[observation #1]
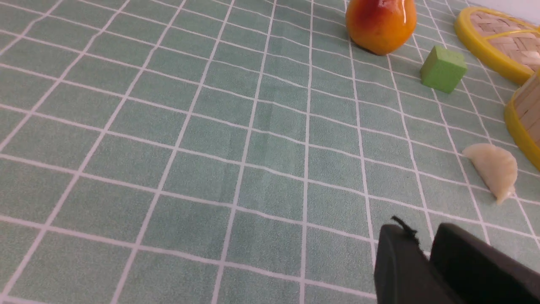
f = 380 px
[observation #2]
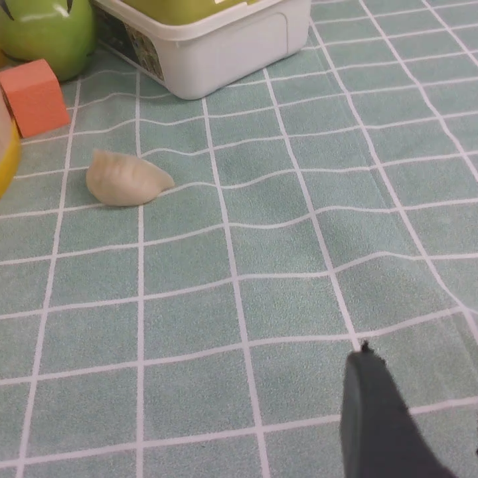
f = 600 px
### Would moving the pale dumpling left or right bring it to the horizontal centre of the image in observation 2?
right

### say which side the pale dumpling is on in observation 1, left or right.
right

